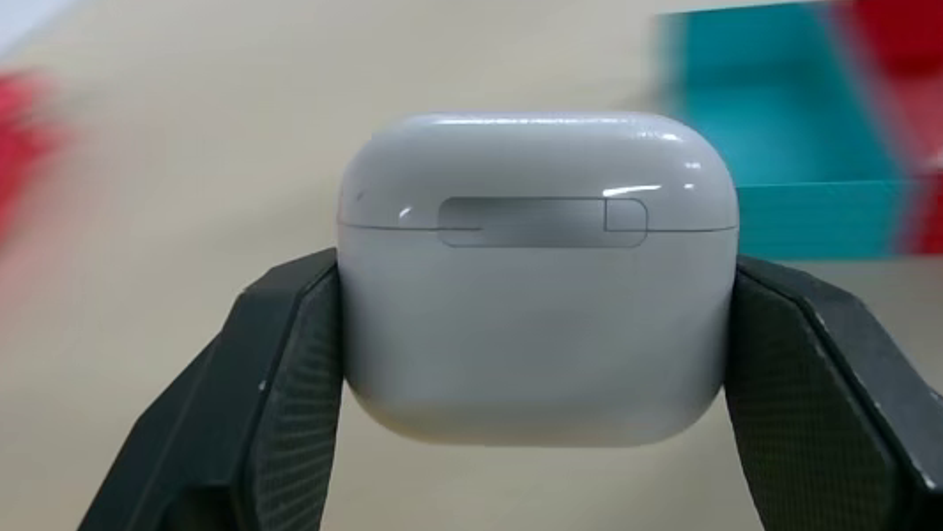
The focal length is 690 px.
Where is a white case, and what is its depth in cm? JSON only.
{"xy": [538, 277], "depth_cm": 8.7}
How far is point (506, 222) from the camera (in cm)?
8.6
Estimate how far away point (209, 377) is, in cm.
6.6
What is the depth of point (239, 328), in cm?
7.5
